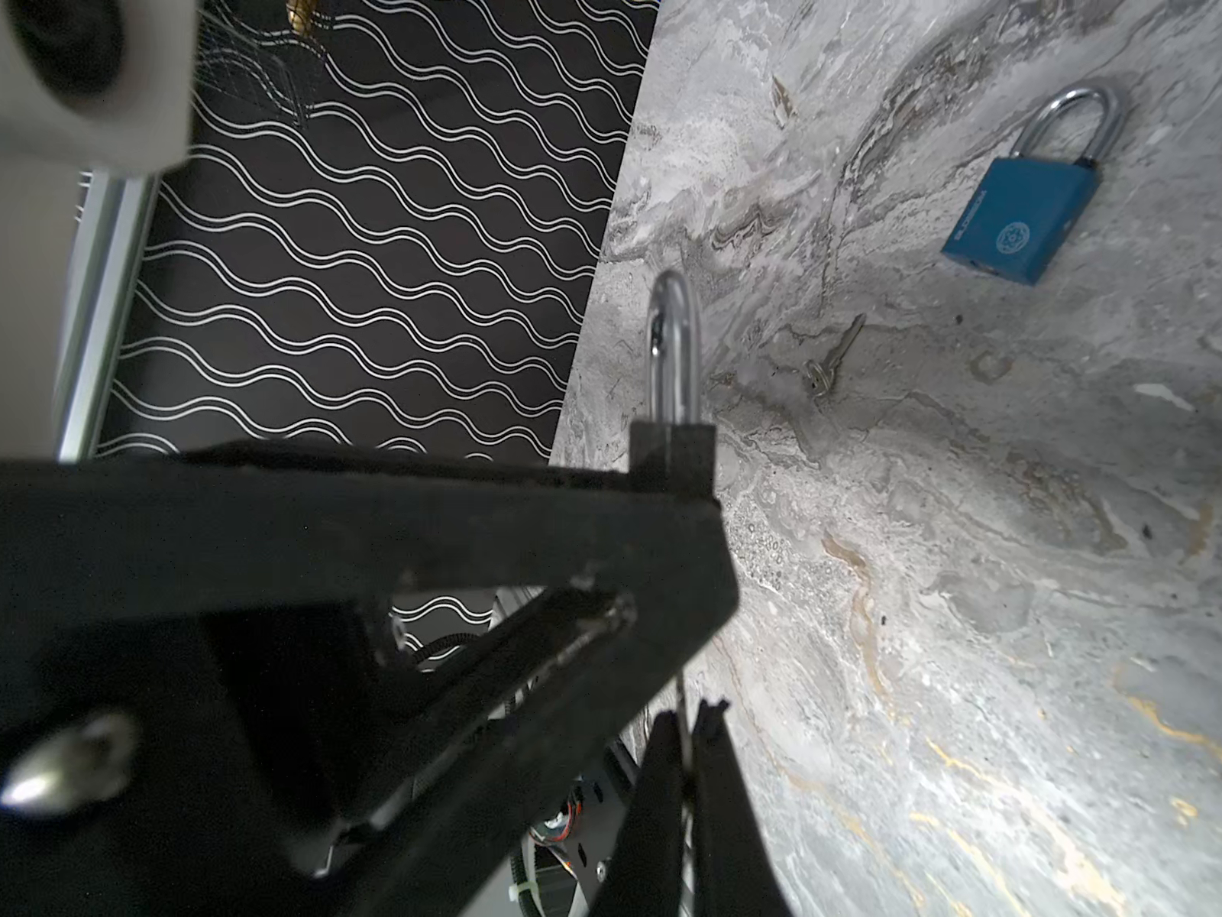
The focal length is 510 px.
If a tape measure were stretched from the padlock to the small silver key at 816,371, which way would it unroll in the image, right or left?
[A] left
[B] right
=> A
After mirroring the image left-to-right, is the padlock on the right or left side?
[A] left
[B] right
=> A
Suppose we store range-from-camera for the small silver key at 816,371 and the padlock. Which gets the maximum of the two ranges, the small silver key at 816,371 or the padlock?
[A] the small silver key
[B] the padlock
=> A
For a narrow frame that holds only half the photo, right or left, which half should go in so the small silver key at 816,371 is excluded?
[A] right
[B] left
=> B
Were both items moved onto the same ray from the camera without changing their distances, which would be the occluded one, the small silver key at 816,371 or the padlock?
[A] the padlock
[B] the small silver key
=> B
